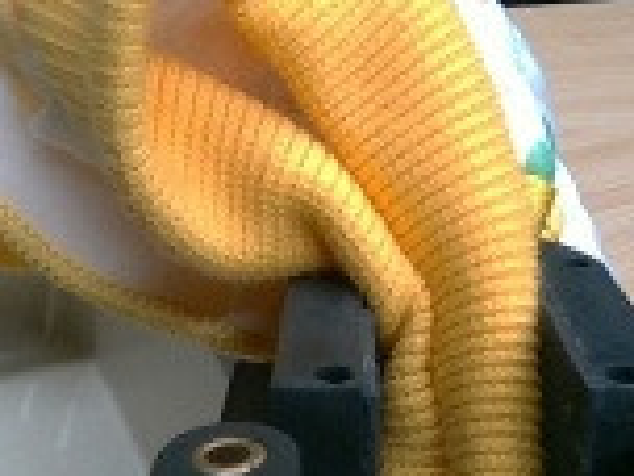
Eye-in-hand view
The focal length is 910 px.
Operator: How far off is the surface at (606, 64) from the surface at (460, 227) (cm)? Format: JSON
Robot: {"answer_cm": 54.7}
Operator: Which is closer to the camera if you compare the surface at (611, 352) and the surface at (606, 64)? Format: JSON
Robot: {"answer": "surface at (611, 352)"}
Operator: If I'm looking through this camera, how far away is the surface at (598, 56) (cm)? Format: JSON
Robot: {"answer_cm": 59.7}
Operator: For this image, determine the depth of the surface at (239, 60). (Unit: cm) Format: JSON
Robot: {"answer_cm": 9.1}
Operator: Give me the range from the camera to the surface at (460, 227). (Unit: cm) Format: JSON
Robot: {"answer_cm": 8.7}
